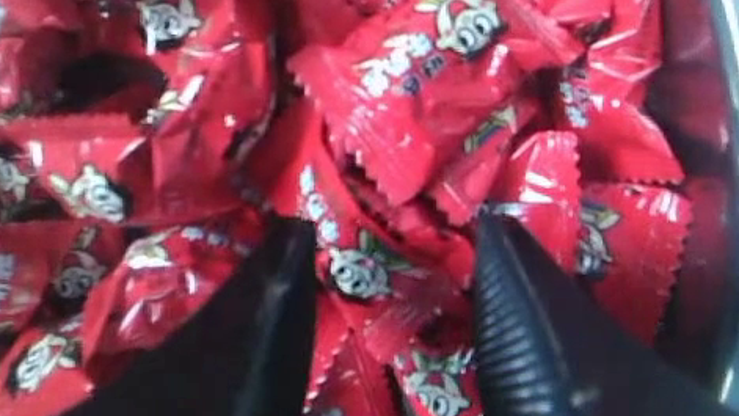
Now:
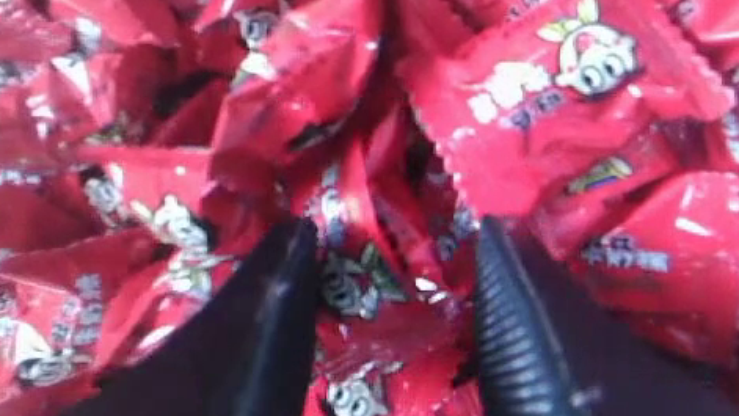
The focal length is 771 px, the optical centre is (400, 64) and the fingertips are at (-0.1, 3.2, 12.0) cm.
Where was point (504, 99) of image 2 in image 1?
[394, 69]
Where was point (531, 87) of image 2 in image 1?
[416, 53]
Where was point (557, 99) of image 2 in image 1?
[440, 62]
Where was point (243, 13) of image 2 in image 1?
[141, 0]
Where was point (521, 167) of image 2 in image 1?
[416, 133]
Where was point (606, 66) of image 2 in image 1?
[477, 26]
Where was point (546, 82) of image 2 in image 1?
[429, 47]
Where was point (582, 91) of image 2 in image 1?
[460, 52]
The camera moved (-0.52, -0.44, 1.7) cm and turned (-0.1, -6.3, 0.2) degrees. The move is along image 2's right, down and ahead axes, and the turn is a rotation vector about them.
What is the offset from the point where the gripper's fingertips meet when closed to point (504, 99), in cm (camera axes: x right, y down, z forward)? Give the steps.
In image 1: (394, 69)
Lens distortion: small
Without the rotation = (394, 69) rotated by (0.1, 6.3, -0.2) degrees = (479, 68)
Shift in y = 68 - 99 = -31 px
Pixels from centre = 68 - 64 = 4 px
Depth = (focal length * move down - pixels from centre * move ahead) / shift = (771 * (-0.44) - 4 * 1.7) / (-31) = (-339.24 - 6.8) / (-31) = -346.04 / (-31) = 11.2 cm
Right of the camera = (x - centre x) * depth / focal length = (504 - 400) * 11.2 / 771 = 1.5 cm
Down from the camera = (y - centre y) * depth / focal length = (99 - 64) * 11.2 / 771 = 0.5 cm
From the fingertips = (right, down, depth) - fingertips = (1.5, 0.5, 11.2) - (-0.1, 3.2, 12.0) = (1.6, -2.7, -0.8) cm
Would closing now pinch that exact spot? no
